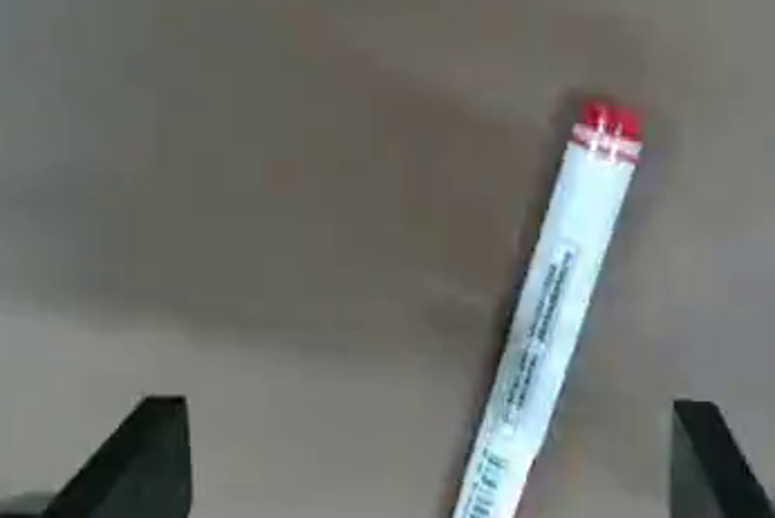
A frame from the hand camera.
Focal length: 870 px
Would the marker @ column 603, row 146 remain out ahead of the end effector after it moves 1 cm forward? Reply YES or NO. YES
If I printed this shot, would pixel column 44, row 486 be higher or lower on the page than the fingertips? lower
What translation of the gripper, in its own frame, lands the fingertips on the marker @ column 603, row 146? 3.2 cm right, 4.6 cm up, 2.3 cm forward
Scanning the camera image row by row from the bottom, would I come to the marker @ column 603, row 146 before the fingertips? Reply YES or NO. NO
